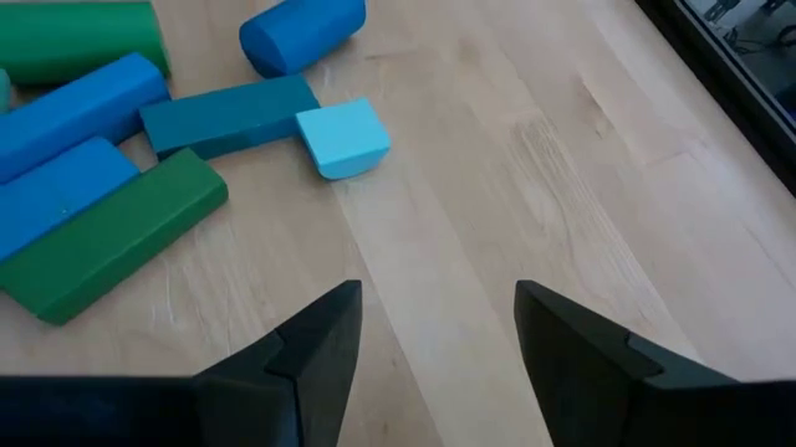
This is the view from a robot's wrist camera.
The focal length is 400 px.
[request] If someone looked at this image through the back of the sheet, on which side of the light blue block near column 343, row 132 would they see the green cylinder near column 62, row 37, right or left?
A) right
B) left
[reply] A) right
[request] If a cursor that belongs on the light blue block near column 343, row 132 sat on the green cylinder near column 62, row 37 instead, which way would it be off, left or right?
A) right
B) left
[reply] B) left
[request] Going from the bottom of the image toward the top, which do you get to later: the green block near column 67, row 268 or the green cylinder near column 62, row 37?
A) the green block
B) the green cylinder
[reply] B) the green cylinder
